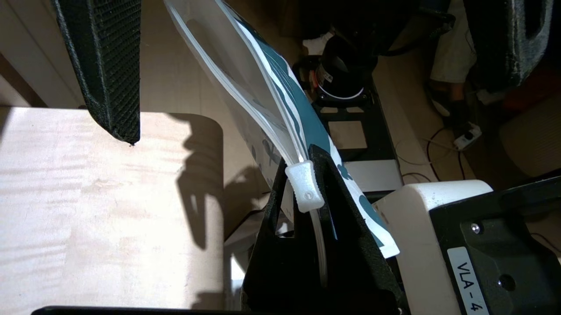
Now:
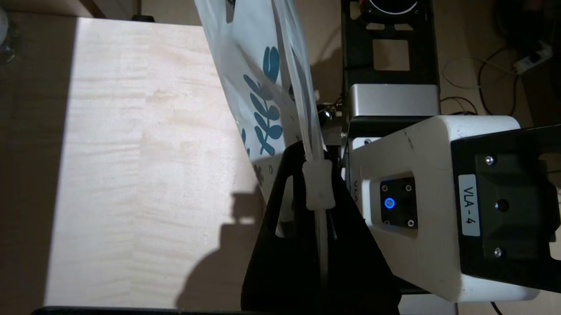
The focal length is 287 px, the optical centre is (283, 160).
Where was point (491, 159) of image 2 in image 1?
[476, 227]
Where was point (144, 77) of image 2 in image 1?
[83, 166]
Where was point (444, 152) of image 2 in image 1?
[423, 223]
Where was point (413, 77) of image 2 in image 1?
[371, 153]
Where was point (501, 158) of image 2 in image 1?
[487, 224]
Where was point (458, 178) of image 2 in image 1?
[447, 253]
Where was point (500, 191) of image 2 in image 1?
[499, 265]
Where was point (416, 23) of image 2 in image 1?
[366, 106]
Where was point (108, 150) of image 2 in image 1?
[22, 256]
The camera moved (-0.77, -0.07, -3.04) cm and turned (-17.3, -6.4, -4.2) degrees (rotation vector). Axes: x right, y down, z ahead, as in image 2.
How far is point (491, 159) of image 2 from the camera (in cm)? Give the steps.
In image 1: (476, 227)
Lens distortion: small
Corrected for the turn = (476, 227) rotated by (17.3, 6.4, 4.2) degrees = (516, 157)
Shift in x = 516 - 491 = 25 px
Pixels from centre = 516 - 283 = 233 px
Depth = (focal length * move right - pixels from centre * move ahead) / shift = (287 * (-0.77) - 233 * (-3.04)) / 25 = (-220.99 - (-708.32)) / 25 = 487.33 / 25 = 19.5 cm
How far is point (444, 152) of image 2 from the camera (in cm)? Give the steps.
In image 1: (423, 223)
Lens distortion: small
Corrected for the turn = (423, 223) rotated by (17.3, 6.4, 4.2) degrees = (459, 148)
Shift in x = 459 - 444 = 15 px
Pixels from centre = 459 - 283 = 176 px
Depth = (focal length * move right - pixels from centre * move ahead) / shift = (287 * (-0.77) - 176 * (-3.04)) / 15 = (-220.99 - (-535.04)) / 15 = 314.05 / 15 = 20.9 cm
